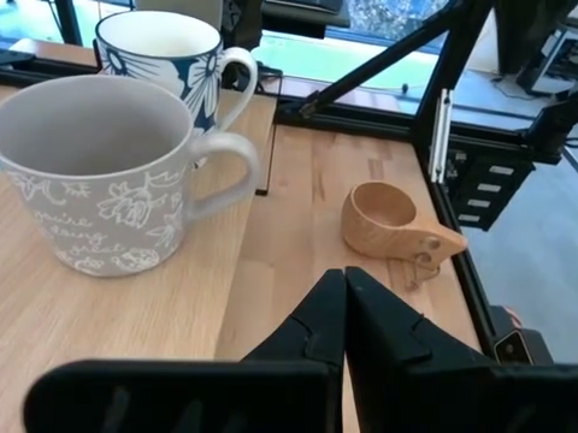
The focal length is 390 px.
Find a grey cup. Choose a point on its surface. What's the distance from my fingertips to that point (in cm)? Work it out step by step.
Where the fingertips would meet: pixel (344, 288), depth ≈ 11.0 cm
Grey cup: pixel (96, 149), depth ≈ 26.4 cm
Ahead = object depth - fingertip depth = 26.4 - 11.0 = 15.4 cm
Right of the fingertips ≈ -15.4 cm
Down from the fingertips ≈ -6.7 cm
Straight-line distance = sqrt(ahead^2 + right^2 + down^2) = sqrt(15.4^2 + (-15.4)^2 + (-6.7)^2) = 22.8 cm
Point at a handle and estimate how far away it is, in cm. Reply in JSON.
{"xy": [220, 142], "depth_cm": 22.6}
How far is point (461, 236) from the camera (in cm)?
46.4
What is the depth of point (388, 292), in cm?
8.9
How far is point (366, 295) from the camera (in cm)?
8.6
